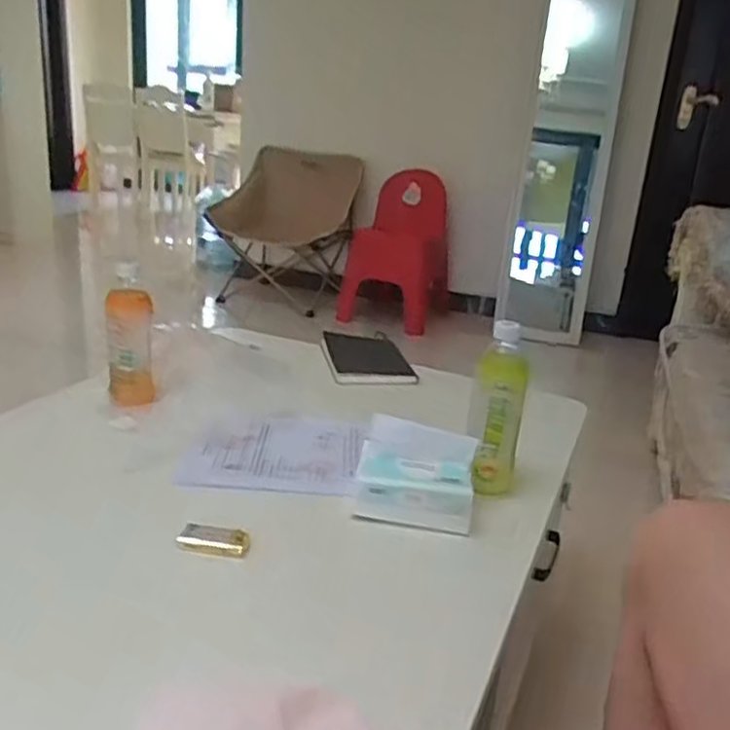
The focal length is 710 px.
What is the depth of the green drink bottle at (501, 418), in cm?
81.5
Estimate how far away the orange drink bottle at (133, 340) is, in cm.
95.5
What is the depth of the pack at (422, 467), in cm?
79.4
